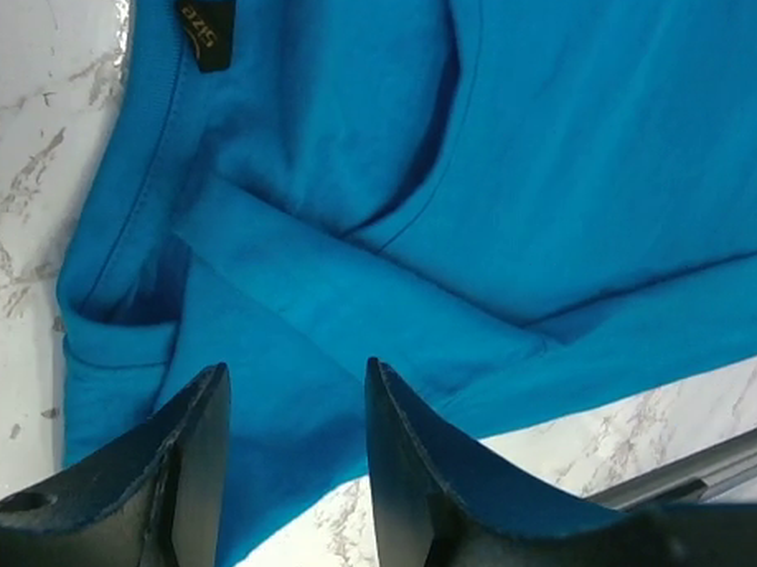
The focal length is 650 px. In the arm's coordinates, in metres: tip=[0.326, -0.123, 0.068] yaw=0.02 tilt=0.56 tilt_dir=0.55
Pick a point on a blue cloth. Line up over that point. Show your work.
Blue cloth: at (498, 155)
Spot straight below the gripper: (211, 271)
Error right in the picture ≈ 0.114 m
Error up in the picture ≈ 0.010 m
Picture right, in the arm's axes = (cos(yaw), sin(yaw)) = (cos(0.02), sin(0.02)) = (1.000, 0.020)
Picture up, in the arm's axes = (-sin(yaw), cos(yaw)) = (-0.020, 1.000)
Move = error right * picture right + error up * picture up = 0.114 * (1.000, 0.020) + 0.010 * (-0.020, 1.000) = (0.114, 0.012) m
New position = tip + move = (0.326, -0.123) + (0.114, 0.012) = (0.440, -0.111) m
Distance to move = sqrt(0.114^2 + 0.012^2) = 0.115 m
Lined up to begin with (within 0.02 m)? 0.115 >= 0.02, so no
